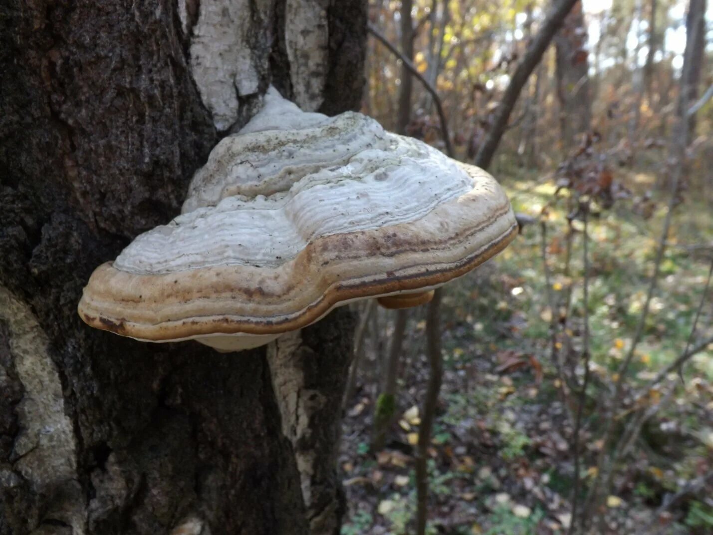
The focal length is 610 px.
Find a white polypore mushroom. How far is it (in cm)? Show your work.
Position in the image: (300, 231)
Opposite edges: (83, 295), (493, 181)
Size in the image = sqrt((493 - 83)**2 + (295 - 181)**2) = 426 px
Real size ~ 24.4 cm
Depth = focal length * real size / size in the image = 610 * 24.4 / 426 = 34.9 cm
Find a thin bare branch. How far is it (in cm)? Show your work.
Position in the image: (425, 85)
Opposite edges: (369, 22), (453, 153)
Size in the image = sqrt((453 - 369)**2 + (153 - 22)**2) = 156 px
Real size ~ 16.3 cm
Depth = focal length * real size / size in the image = 610 * 16.3 / 156 = 63.7 cm
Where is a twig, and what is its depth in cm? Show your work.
Position in the image: (554, 322)
Opposite edges: (541, 221), (570, 421)
Size in the image = sqrt((570 - 541)**2 + (421 - 221)**2) = 202 px
Real size ~ 30.8 cm
Depth = focal length * real size / size in the image = 610 * 30.8 / 202 = 93.0 cm
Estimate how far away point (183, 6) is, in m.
0.394
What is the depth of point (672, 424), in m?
1.014
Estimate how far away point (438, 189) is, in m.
0.368
